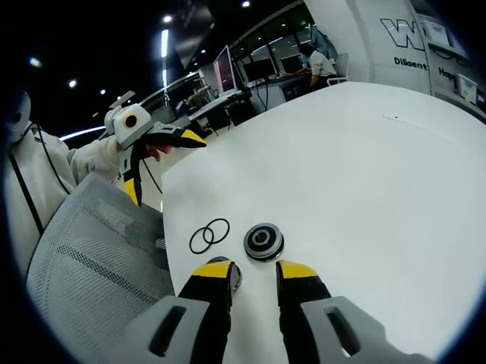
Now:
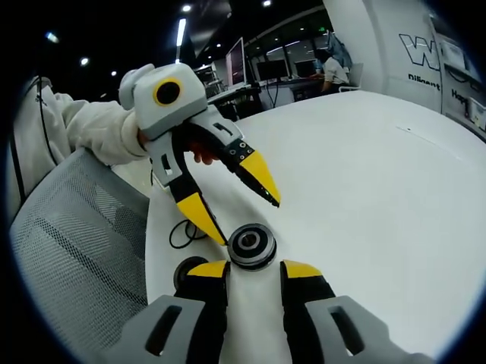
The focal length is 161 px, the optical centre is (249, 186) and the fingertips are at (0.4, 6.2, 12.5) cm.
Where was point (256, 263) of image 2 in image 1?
[269, 255]
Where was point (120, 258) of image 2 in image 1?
[145, 270]
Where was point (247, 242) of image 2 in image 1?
[260, 239]
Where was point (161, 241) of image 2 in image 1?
[182, 249]
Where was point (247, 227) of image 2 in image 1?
[258, 226]
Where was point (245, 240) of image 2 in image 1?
[258, 238]
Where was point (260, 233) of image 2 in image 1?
[269, 231]
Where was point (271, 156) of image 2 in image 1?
[268, 159]
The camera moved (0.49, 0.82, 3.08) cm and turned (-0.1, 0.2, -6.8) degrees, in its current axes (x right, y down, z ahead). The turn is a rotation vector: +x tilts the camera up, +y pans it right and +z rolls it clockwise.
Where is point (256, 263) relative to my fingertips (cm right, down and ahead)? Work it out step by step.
Same point in image 1: (269, 255)
Lens distortion: small
Corrected for the turn = (269, 255) rotated by (0.1, -0.2, 6.8) degrees = (260, 256)
Shift in y = 256 − 263 = -7 px, too small to triangulate
Estimated depth ≈ 11.9 cm
Right of the camera ≈ 0.6 cm
Down from the camera ≈ 6.2 cm
Offset = (right, down, depth) − fingertips = (0.6, 6.2, 11.9) − (0.4, 6.2, 12.5) = (0.2, 0.0, -0.6) cm
Is that point where the fingertips would close? yes
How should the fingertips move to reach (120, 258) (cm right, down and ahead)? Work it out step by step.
Same point in image 1: (145, 270)
Lens distortion: too large to triangulate
Estimated depth ≈ 15.7 cm
Right of the camera ≈ -18.5 cm
Down from the camera ≈ 10.3 cm
Offset = (right, down, depth) − fingertips = (-18.5, 10.3, 15.7) − (0.4, 6.2, 12.5) = (-18.9, 4.1, 3.2) cm
Is that point where the fingertips would close? no
